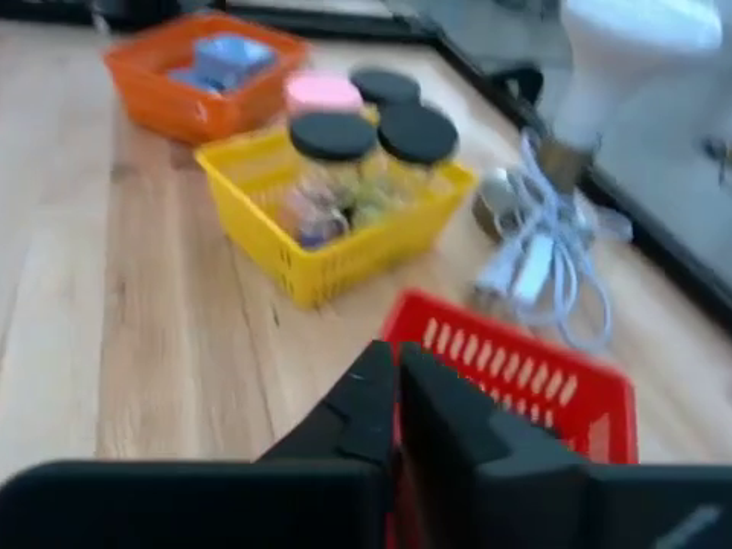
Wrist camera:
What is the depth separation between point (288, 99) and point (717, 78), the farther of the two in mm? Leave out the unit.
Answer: 2909
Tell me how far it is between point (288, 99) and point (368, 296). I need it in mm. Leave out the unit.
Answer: 127
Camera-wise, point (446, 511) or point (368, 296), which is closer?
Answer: point (446, 511)
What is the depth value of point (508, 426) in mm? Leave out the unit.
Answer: 68
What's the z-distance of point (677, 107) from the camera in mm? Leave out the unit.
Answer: 2750
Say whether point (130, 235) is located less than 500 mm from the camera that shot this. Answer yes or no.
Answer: Yes.
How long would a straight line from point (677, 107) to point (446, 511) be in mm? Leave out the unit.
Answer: 3305
